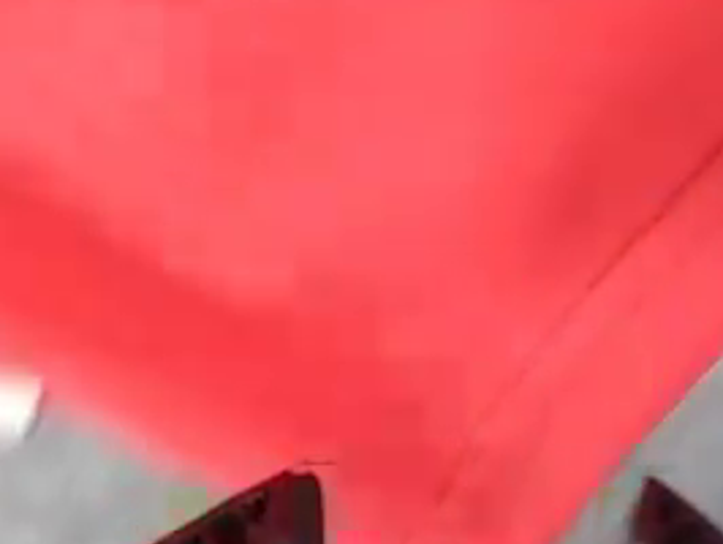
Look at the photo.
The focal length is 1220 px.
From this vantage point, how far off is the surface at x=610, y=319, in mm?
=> Its depth is about 163 millimeters.
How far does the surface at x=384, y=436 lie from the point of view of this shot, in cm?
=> It's 18.1 centimeters away.
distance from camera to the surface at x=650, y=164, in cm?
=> I'd say 15.1 centimeters.
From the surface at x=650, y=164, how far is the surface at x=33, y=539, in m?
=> Somewhere around 0.119 meters.
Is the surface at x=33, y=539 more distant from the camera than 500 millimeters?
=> no
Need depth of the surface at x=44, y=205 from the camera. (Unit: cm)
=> 16.6 centimeters, roughly.
